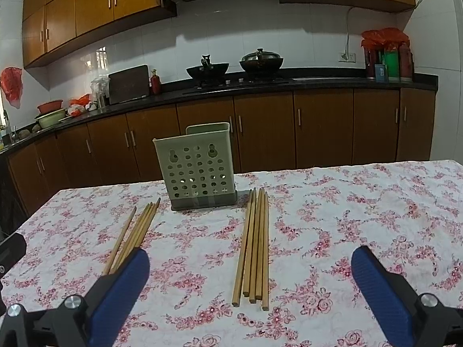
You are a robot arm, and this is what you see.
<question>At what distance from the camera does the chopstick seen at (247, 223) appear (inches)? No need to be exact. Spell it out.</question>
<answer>Sixteen inches</answer>
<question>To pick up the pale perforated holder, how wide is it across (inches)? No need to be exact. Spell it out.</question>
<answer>Five inches</answer>
